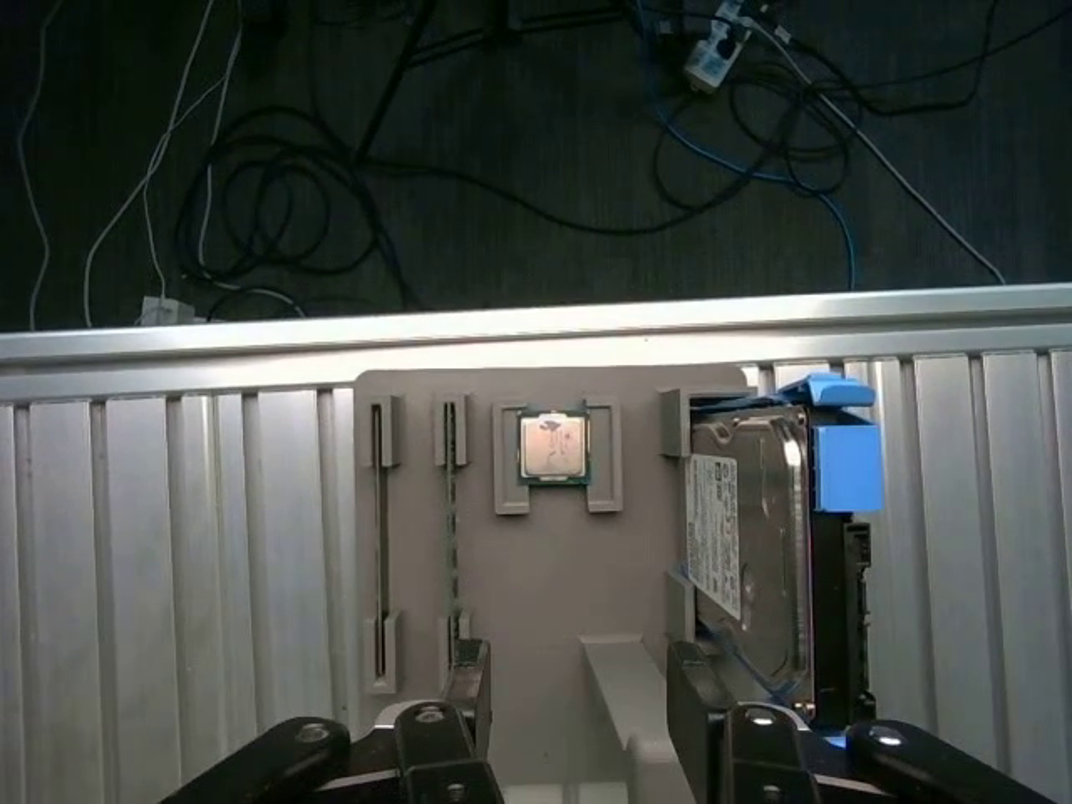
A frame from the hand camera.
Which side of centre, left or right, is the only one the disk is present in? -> right
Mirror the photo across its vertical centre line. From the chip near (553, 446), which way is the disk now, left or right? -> left
